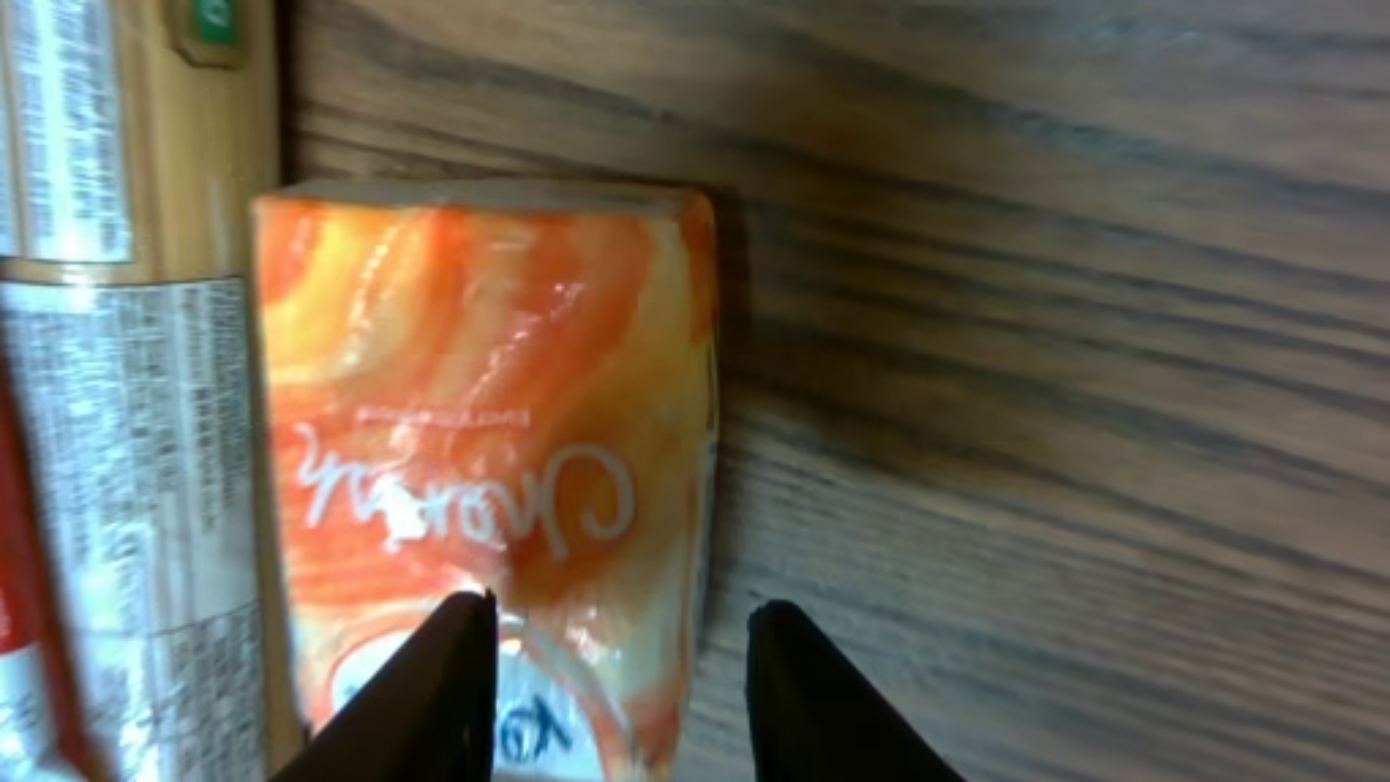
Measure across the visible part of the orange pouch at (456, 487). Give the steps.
Actual span: about 5.3 cm
Edge pixels: (273, 487), (709, 487)
Span in the image = 709 - 273 = 436 px
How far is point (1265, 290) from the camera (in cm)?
9.9
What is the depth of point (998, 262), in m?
0.107
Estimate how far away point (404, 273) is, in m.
0.098
